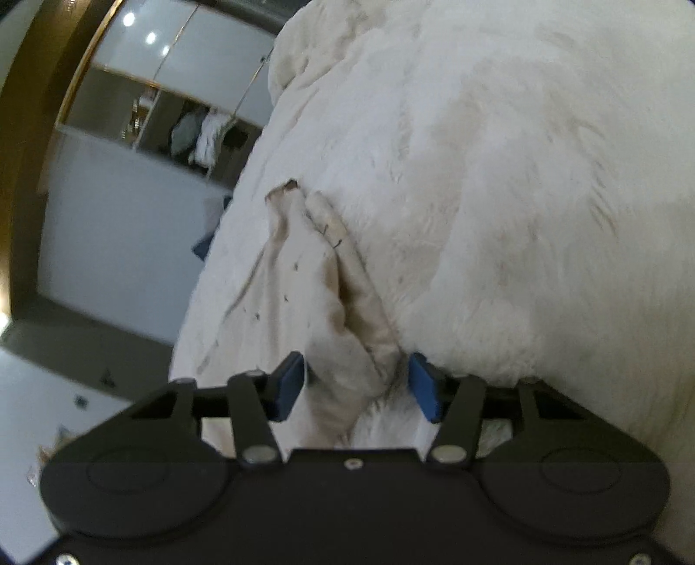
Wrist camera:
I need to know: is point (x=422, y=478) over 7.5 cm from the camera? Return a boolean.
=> false
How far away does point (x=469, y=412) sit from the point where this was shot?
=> about 7.4 cm
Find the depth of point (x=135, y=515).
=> about 3.5 cm
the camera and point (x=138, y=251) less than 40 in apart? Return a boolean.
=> false
